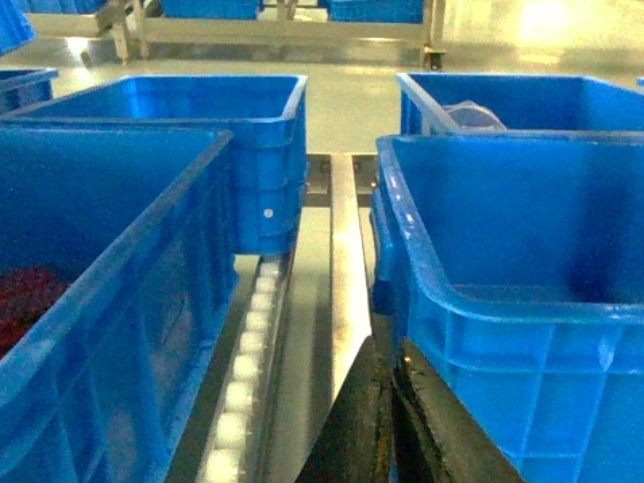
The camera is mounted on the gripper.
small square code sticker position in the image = small square code sticker not visible
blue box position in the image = (58, 348)
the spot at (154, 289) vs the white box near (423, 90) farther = not found
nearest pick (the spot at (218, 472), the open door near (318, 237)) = not visible
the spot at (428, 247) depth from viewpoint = 278 millimeters
